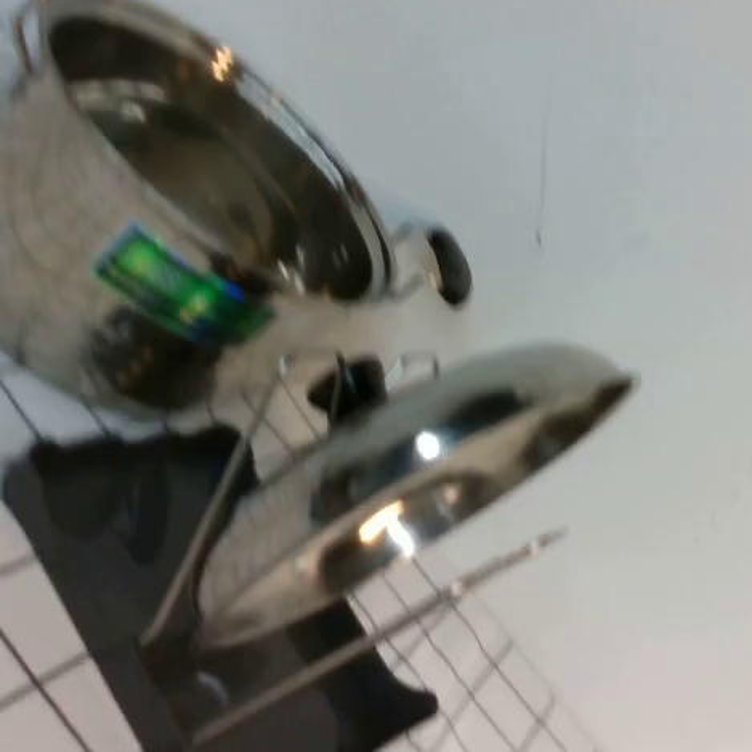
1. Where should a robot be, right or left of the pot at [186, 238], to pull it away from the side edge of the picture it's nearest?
right
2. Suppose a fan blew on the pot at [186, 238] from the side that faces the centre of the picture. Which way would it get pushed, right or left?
left
